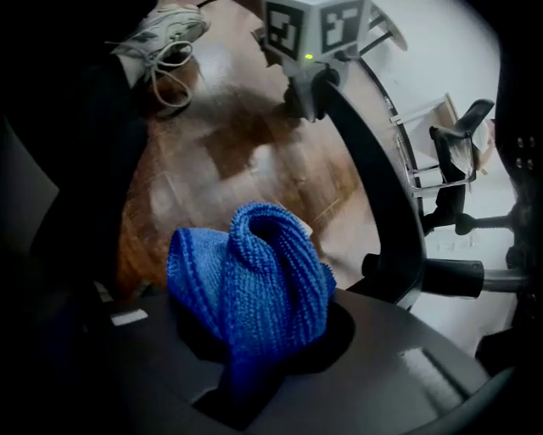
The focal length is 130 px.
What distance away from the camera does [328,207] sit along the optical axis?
0.246 meters

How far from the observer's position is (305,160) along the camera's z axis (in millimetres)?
224

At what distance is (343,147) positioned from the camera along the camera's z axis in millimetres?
292

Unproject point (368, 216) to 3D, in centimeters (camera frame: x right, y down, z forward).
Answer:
(30.0, 0.9, 33.4)

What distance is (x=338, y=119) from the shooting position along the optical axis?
13.6cm

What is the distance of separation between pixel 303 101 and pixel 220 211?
7.72 inches

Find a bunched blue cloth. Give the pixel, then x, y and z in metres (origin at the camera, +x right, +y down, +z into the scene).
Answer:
[254, 281], at (-0.009, 0.038, 0.066)

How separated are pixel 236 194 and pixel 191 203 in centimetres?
5.8

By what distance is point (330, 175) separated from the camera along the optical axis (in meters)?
0.255

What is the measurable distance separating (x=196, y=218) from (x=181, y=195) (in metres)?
0.033

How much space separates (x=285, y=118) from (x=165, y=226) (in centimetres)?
26.4

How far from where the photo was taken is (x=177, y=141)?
0.133 metres

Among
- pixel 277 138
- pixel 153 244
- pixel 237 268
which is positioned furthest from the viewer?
pixel 277 138

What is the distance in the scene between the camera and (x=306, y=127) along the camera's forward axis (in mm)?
235

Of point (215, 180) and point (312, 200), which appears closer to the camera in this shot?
point (215, 180)

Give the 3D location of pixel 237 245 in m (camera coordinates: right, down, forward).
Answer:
(-0.019, 0.019, 0.071)

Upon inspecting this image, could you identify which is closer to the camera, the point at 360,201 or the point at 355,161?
the point at 355,161

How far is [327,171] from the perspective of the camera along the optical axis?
25.1 centimetres
